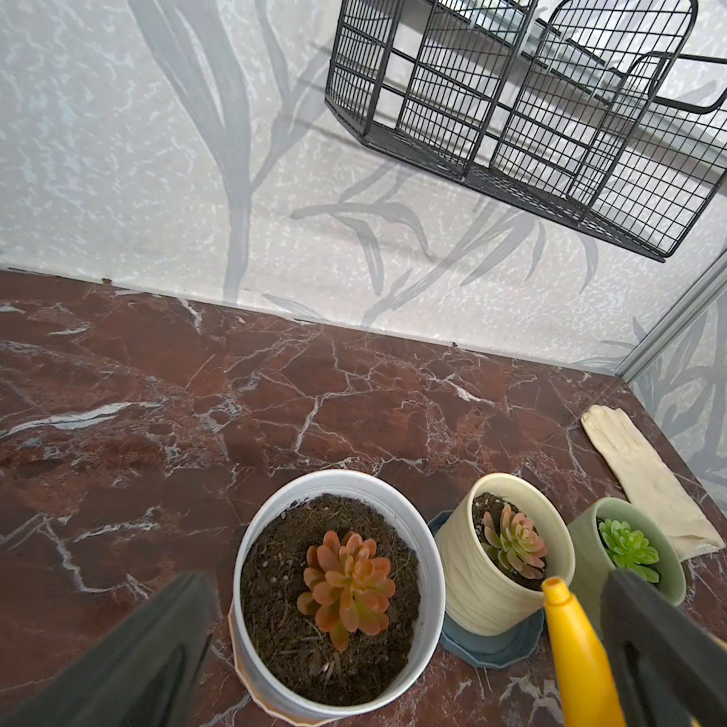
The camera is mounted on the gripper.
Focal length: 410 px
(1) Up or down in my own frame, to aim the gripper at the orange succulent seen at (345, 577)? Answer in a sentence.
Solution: Go down.
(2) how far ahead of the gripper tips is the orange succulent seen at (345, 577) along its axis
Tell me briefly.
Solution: About 106 millimeters.
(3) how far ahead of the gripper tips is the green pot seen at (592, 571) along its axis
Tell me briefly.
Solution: About 195 millimeters.
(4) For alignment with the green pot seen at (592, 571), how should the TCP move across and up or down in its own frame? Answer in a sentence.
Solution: Move 178 millimeters to the right and 249 millimeters down.
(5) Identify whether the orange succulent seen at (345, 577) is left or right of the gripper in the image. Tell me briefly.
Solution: Should be left.
